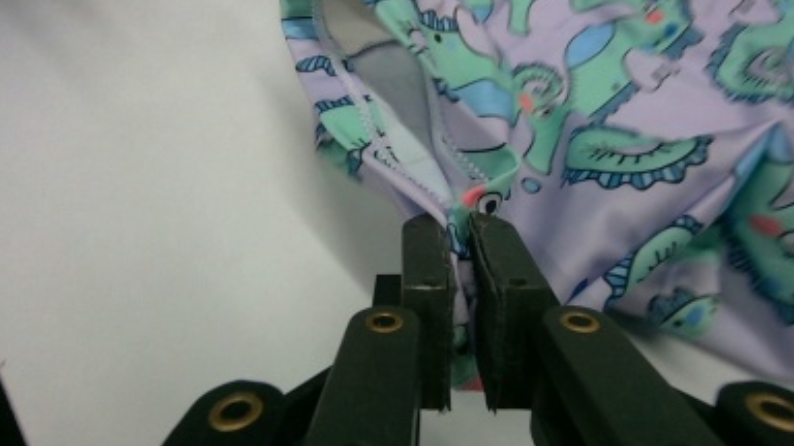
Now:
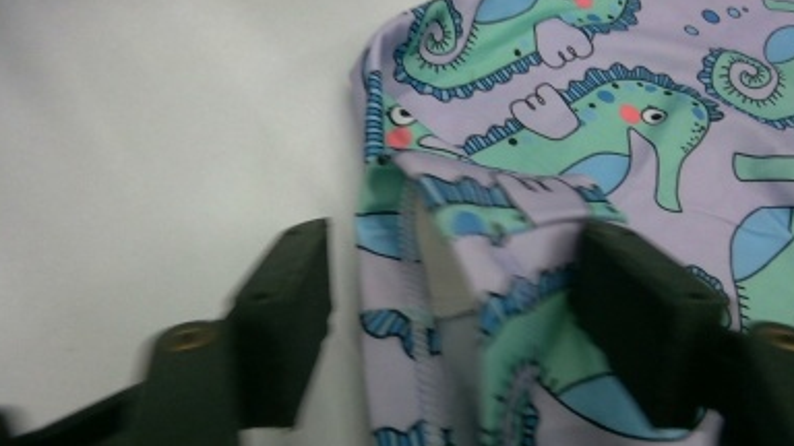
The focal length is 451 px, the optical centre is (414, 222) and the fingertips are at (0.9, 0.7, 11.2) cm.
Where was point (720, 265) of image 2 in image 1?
[558, 62]
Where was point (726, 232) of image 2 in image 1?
[563, 42]
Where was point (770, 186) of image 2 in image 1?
[598, 11]
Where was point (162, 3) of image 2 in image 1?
out of view
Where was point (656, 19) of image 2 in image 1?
out of view
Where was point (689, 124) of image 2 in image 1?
out of view
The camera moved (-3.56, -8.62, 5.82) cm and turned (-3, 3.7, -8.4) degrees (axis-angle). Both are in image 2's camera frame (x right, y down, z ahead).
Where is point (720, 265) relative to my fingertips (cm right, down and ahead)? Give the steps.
Same point in image 1: (558, 62)
Lens distortion: small
Without the rotation = (558, 62) rotated by (3, -3.7, 8.4) degrees = (552, 59)
Parallax in y = 59 - 265 = -206 px
Pixels from centre = 59 - 222 = -163 px
Depth = (focal length · move down - pixels from centre · move ahead) / parallax = (451 · (-8.62) - (-163) · 5.82) / (-206) = (-3887.62 - (-948.66)) / (-206) = -2938.96 / (-206) = 14.3 cm
Right of the camera = (x - centre x) · depth / focal length = (720 - 414) · 14.3 / 451 = 9.7 cm
Down from the camera = (y - centre y) · depth / focal length = (265 - 222) · 14.3 / 451 = 1.4 cm
From the fingertips = (right, down, depth) - fingertips = (9.7, 1.4, 14.3) - (0.9, 0.7, 11.2) = (8.8, 0.7, 3.1) cm
Between the fingers? no
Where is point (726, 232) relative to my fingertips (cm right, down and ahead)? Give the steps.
Same point in image 1: (563, 42)
Lens distortion: small
Without the rotation = (563, 42) rotated by (3, -3.7, 8.4) degrees = (560, 40)
Parallax in y = 40 - 232 = -192 px
Pixels from centre = 40 - 222 = -182 px
Depth = (focal length · move down - pixels from centre · move ahead) / parallax = (451 · (-8.62) - (-182) · 5.82) / (-192) = (-3887.62 - (-1059.24)) / (-192) = -2828.38 / (-192) = 14.7 cm
Right of the camera = (x - centre x) · depth / focal length = (726 - 414) · 14.7 / 451 = 10.2 cm
Down from the camera = (y - centre y) · depth / focal length = (232 - 222) · 14.7 / 451 = 0.3 cm
From the fingertips = (right, down, depth) - fingertips = (10.2, 0.3, 14.7) - (0.9, 0.7, 11.2) = (9.3, -0.4, 3.5) cm
Between the fingers? no
